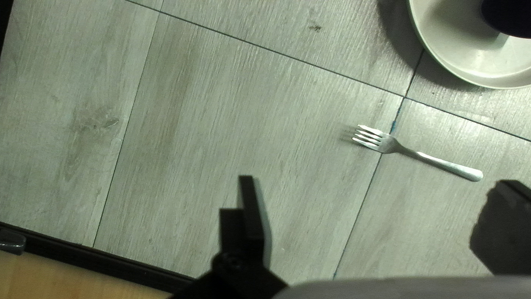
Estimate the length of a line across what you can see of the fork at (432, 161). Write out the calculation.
Actual size ≈ 17.2 cm
Edges: (356, 132), (480, 179)
Size in the image = √((480 − 356)² + (179 − 132)²) = 133 px
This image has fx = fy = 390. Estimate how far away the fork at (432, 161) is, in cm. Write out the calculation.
Depth = focal length × actual size ÷ size in the image = 390 × 17.2 ÷ 133 = 50.4 cm
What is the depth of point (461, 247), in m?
0.503
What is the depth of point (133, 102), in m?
0.454
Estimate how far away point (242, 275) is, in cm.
10.2
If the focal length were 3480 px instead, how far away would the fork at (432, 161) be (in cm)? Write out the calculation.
Depth = focal length × actual size ÷ size in the image = 3480 × 17.2 ÷ 133 = 450.0 cm
